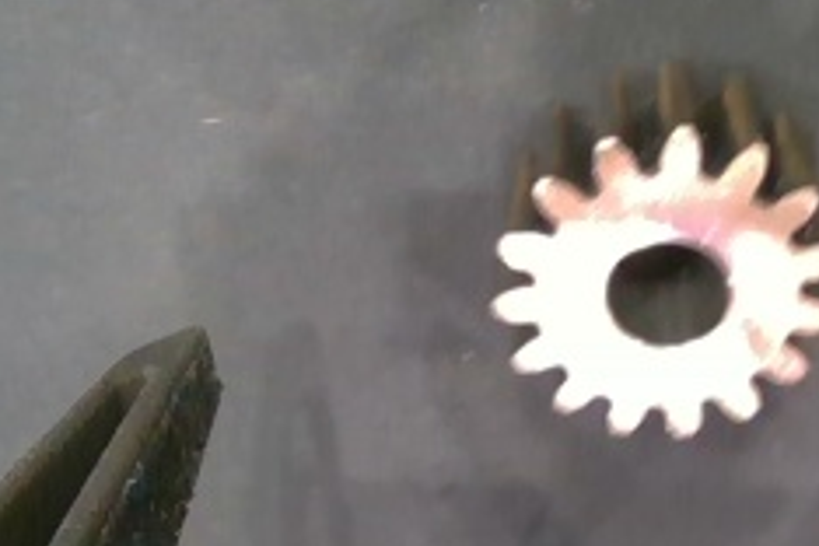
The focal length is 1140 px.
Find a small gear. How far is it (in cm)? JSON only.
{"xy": [680, 208], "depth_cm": 13.1}
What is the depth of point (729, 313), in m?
0.14
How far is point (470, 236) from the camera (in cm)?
15.9
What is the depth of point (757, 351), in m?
0.14
